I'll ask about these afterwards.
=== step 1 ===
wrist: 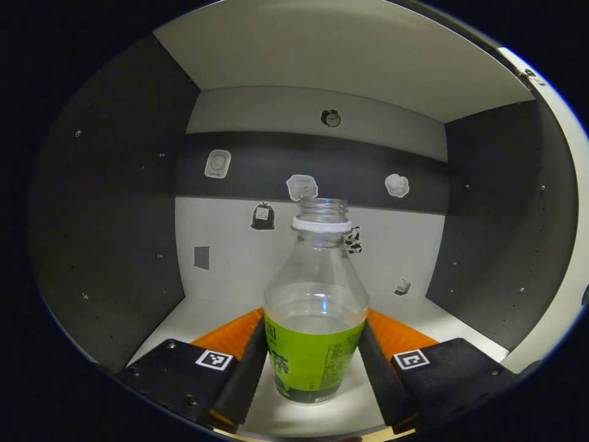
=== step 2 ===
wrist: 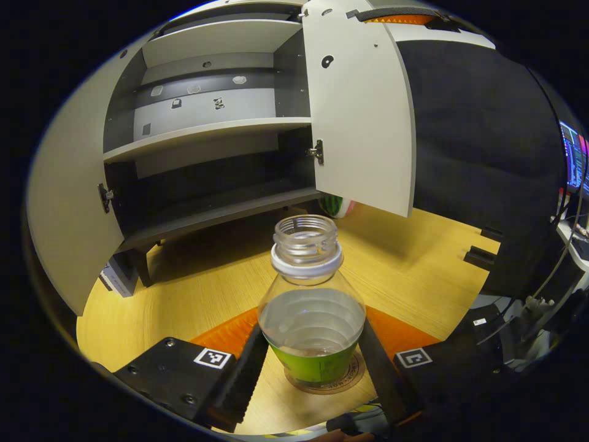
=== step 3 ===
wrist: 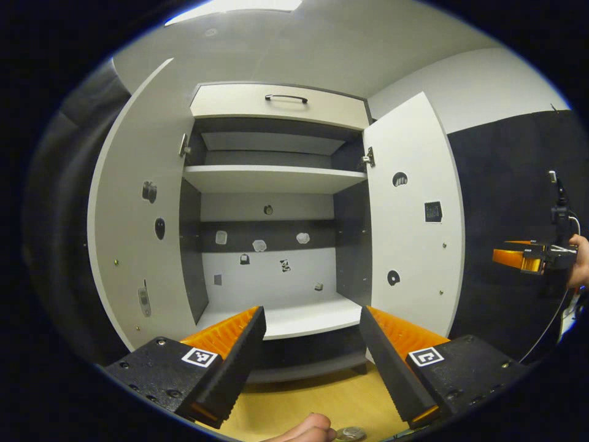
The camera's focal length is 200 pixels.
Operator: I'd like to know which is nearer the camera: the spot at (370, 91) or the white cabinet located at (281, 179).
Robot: The white cabinet located at (281, 179) is closer.
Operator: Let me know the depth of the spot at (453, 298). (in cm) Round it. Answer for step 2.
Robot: Its depth is about 21 cm.
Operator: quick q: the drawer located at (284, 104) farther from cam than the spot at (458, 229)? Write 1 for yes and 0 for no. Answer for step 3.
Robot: 1
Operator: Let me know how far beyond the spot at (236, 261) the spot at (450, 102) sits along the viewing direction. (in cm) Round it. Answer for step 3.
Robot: Roughly 49 cm.
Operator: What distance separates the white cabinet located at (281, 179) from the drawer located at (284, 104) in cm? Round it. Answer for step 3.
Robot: 23 cm
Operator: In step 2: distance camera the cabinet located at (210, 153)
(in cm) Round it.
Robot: It's 51 cm away.
